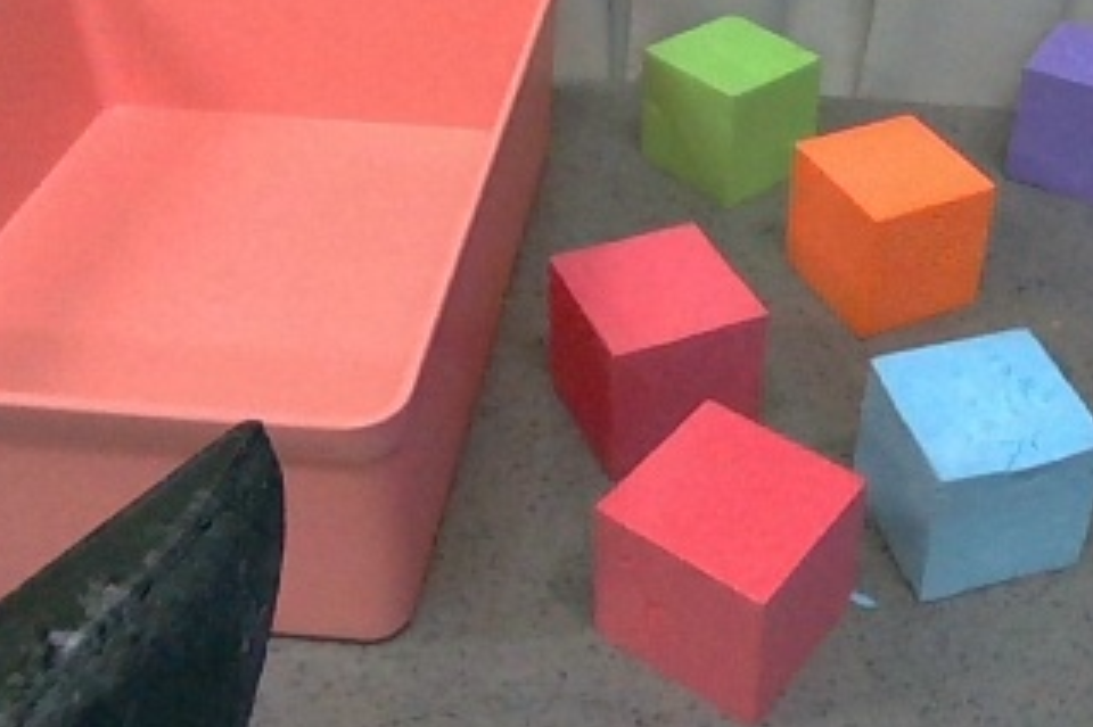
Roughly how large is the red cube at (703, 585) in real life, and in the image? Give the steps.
Real size ≈ 8.0 cm
Edge pixels: (653, 668), (791, 445)
Apparent size = √((791 − 653)² + (668 − 445)²) = 262 px
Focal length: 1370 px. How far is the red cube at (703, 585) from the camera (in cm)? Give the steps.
Distance from the camera = focal length × real size ÷ apparent size = 1370 × 8.0 ÷ 262 = 41.8 cm
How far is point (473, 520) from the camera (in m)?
0.469
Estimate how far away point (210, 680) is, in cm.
8.7
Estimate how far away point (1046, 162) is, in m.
0.662
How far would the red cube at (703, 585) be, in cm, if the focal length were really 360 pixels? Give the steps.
Distance from the camera = focal length × real size ÷ apparent size = 360 × 8.0 ÷ 262 = 11.0 cm
